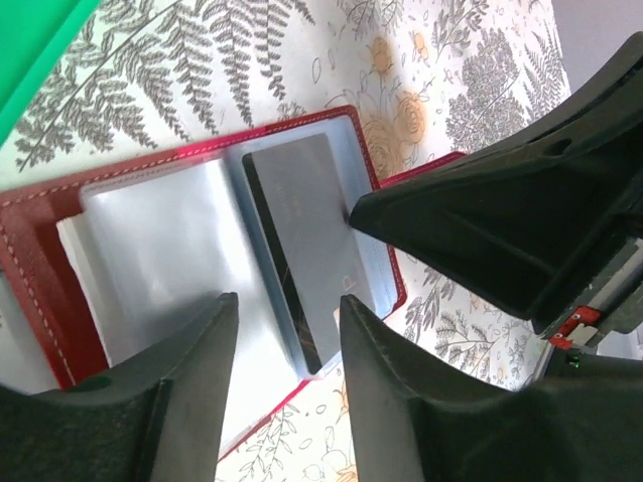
Along where the gripper points, the separation between its tips and the black VIP card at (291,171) is 46 mm.
